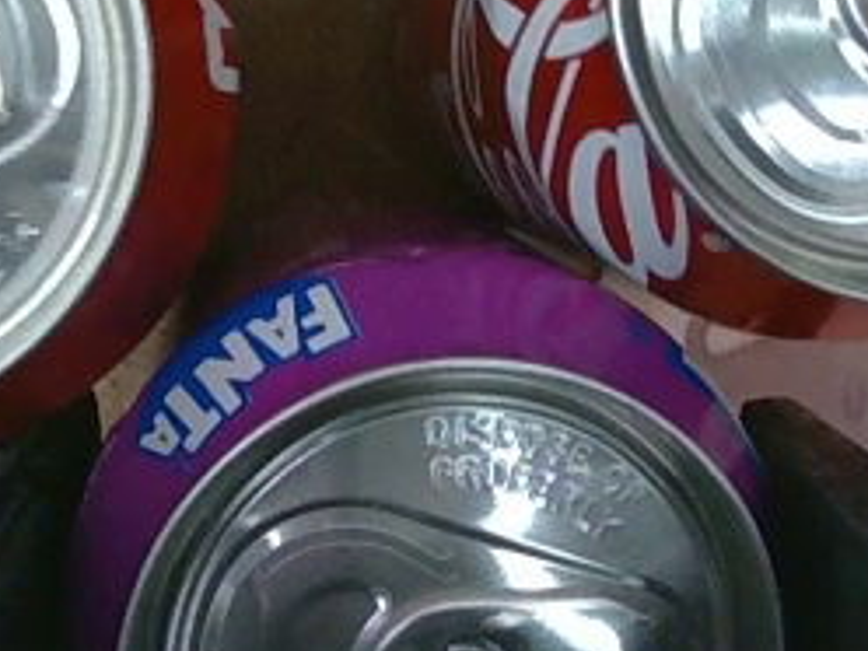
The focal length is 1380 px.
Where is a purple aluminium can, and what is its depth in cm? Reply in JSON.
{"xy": [425, 610], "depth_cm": 10.3}
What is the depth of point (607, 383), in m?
0.11
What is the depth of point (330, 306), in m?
0.11
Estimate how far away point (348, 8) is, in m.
0.20
